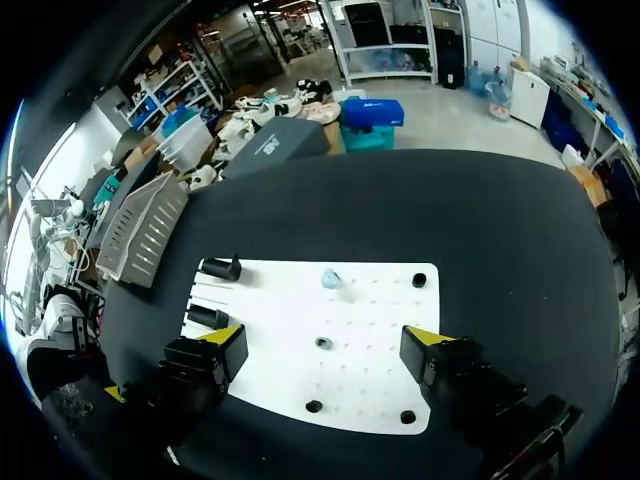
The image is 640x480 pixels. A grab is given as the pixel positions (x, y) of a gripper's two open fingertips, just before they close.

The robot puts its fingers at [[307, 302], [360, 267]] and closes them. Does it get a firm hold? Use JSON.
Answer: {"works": true}

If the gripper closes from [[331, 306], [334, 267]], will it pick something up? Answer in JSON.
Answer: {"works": true}

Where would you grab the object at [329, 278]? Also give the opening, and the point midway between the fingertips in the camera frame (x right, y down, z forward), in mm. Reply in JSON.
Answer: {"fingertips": [[318, 297], [351, 277]], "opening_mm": 35, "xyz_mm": [10, 33, 189]}

